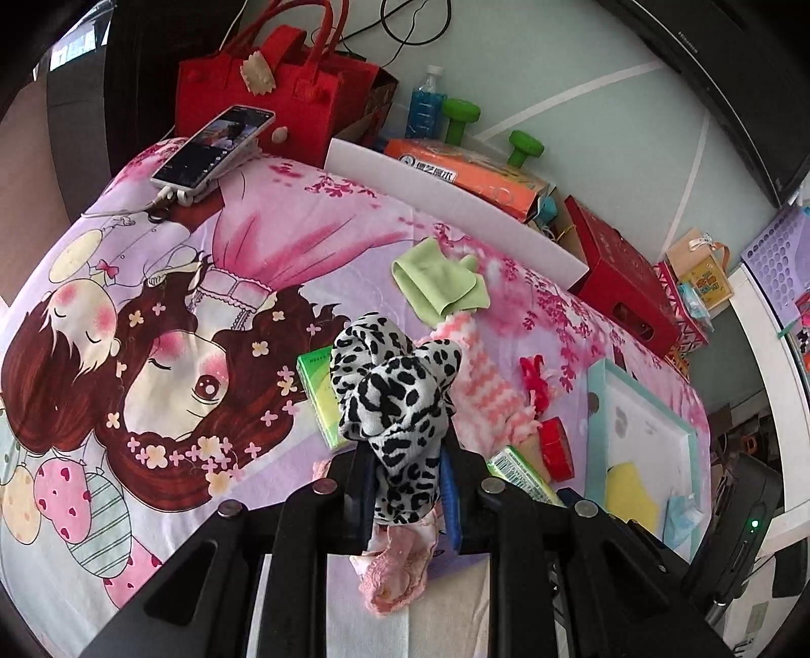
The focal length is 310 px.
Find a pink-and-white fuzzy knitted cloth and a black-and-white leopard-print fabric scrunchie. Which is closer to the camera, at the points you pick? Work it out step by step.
Pink-and-white fuzzy knitted cloth: at (493, 416), depth: about 22.5 cm
Black-and-white leopard-print fabric scrunchie: at (389, 384), depth: about 9.6 cm
Depths: 9.6 < 22.5
Closer to the camera: black-and-white leopard-print fabric scrunchie
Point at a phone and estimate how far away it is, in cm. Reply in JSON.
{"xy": [203, 156], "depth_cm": 23.3}
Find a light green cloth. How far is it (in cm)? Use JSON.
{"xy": [440, 286], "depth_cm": 26.2}
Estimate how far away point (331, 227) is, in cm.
28.3
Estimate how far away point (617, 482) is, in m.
0.22
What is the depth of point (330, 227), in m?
0.28
